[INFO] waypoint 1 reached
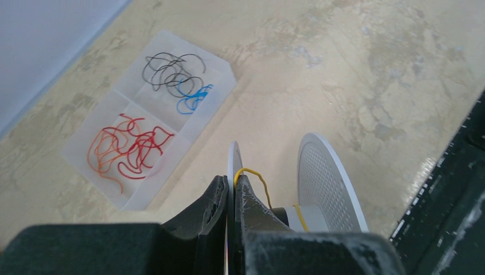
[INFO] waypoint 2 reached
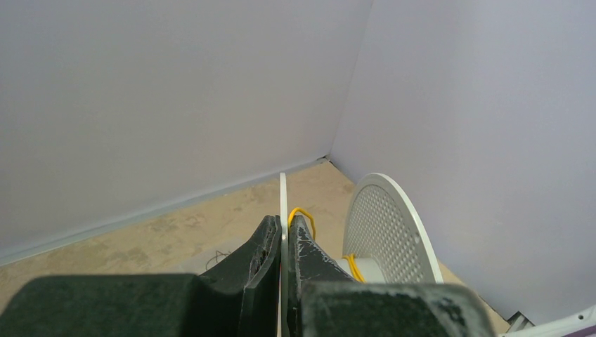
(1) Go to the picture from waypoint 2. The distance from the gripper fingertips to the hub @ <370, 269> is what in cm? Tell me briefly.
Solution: Close to 9.0 cm.
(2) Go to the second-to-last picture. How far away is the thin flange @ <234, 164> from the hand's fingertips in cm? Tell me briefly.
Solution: About 1.3 cm straight-line.
